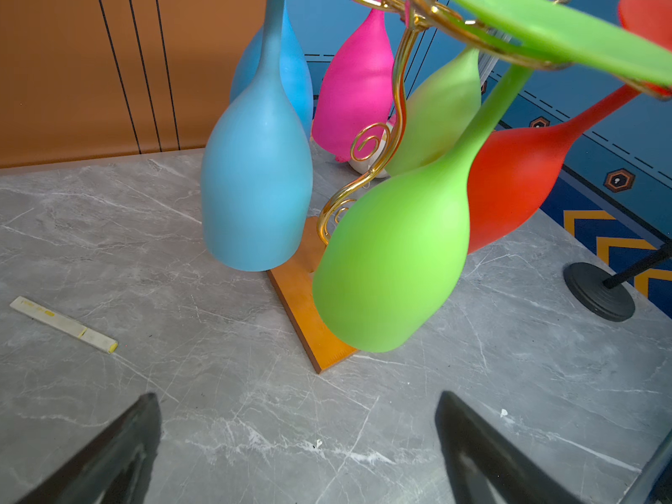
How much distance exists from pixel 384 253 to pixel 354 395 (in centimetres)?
26.2

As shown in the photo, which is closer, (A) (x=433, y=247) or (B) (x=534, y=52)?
(B) (x=534, y=52)

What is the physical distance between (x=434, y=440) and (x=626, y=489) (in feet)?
0.781

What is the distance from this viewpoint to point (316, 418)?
12.77 inches

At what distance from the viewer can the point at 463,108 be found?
0.271m

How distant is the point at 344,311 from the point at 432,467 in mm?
266

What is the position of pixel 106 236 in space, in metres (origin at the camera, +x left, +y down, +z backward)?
(0.334, -0.021, -0.370)

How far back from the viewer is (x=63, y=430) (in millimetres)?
244

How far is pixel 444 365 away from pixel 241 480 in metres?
0.285

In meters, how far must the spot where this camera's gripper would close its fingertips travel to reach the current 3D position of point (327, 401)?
0.270

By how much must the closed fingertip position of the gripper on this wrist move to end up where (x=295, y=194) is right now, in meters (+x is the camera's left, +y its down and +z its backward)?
(0.013, -0.083, -0.082)

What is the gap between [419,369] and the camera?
1.307 ft

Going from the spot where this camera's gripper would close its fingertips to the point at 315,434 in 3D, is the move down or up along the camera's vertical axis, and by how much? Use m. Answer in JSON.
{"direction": "down", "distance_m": 0.139}

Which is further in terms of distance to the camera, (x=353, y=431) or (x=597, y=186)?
(x=597, y=186)

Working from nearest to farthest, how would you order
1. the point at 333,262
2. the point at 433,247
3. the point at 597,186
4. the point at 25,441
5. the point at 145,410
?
the point at 145,410
the point at 433,247
the point at 333,262
the point at 25,441
the point at 597,186

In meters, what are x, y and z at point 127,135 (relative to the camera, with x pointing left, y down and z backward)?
(0.389, -0.203, -0.476)

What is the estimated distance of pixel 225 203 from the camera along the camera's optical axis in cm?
16.5

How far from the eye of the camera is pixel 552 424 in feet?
1.351

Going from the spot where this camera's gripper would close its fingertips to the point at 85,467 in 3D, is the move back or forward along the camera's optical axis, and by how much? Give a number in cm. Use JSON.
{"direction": "back", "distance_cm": 3.7}

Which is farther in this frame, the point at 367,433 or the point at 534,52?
the point at 367,433

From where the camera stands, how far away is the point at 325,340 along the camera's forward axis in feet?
1.177

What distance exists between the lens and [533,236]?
2.165 feet

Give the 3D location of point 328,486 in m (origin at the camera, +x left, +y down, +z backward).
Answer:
(0.010, 0.222, -0.293)

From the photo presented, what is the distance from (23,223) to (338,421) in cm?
49.2

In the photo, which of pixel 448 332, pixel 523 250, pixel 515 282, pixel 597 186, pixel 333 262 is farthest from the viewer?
pixel 597 186

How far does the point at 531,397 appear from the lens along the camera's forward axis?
0.425 metres

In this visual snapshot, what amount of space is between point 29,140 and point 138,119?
16.9cm
